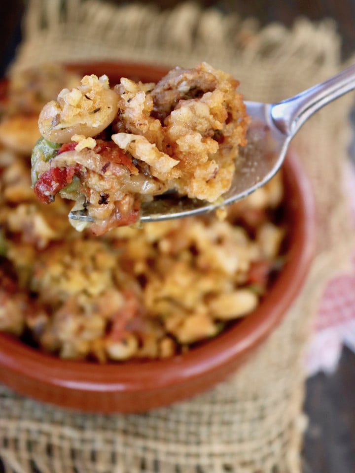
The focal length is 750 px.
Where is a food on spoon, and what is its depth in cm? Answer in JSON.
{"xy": [139, 143], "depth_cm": 17.3}
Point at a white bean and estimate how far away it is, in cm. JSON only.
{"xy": [79, 111], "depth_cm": 17.5}
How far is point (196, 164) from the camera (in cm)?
18.3
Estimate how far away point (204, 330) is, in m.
0.237
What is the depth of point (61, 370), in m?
0.217
